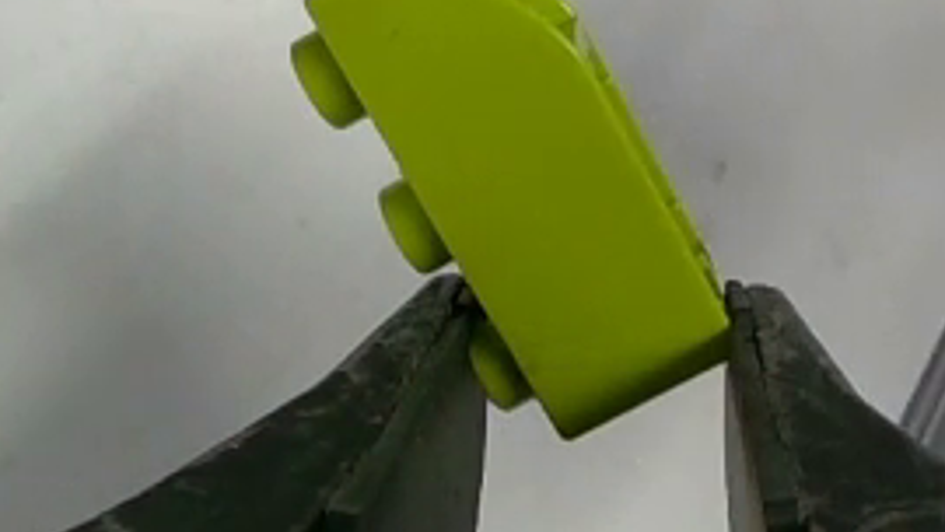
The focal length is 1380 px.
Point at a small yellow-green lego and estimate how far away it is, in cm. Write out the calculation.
Location: (530, 183)
Opposite edges: (400, 245), (629, 111)
Span in the image = sqrt((629 - 400)^2 + (245 - 111)^2) = 265 px
True span ≈ 2.5 cm
Distance from the camera = focal length * true span / span in the image = 1380 * 2.5 / 265 = 13.0 cm
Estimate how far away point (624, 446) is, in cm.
31.7
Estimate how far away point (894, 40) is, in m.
0.397
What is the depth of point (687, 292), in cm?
12.5
